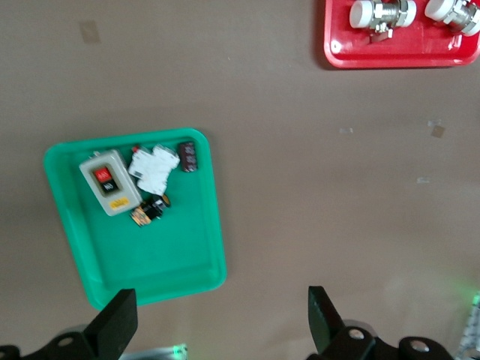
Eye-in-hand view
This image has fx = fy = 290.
the green tray at (170, 258) distance to camera - 584 millimeters
the red tray at (425, 44) z-depth - 559 millimeters
width (the green tray at (170, 258)) - 263 millimeters
